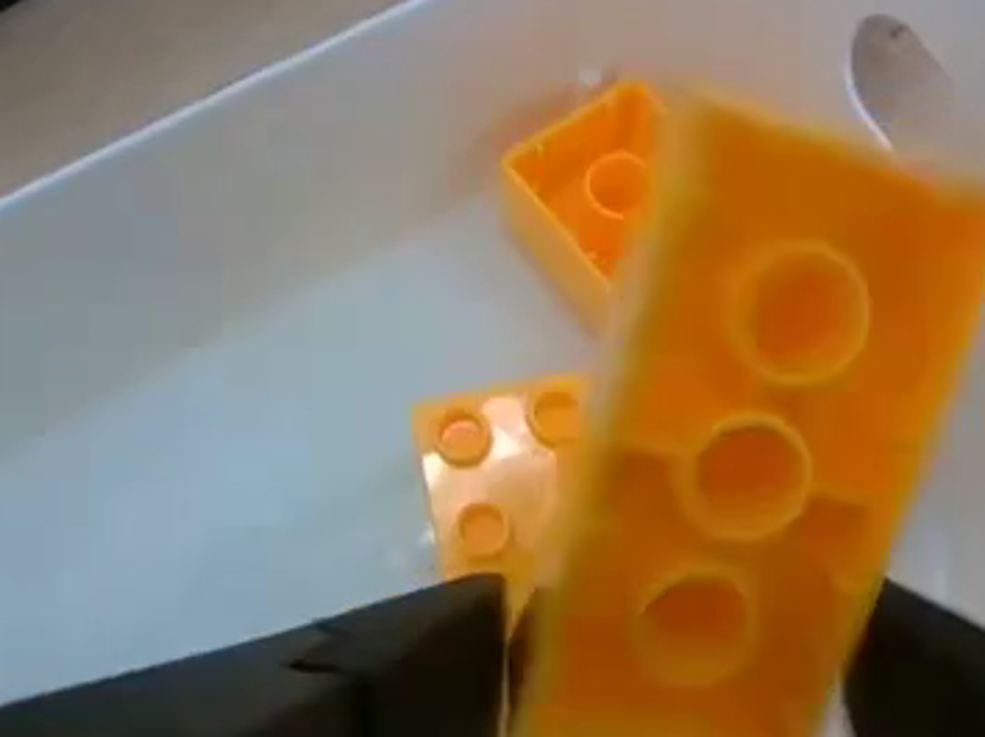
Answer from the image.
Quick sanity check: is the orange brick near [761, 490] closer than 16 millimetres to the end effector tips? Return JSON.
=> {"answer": false}
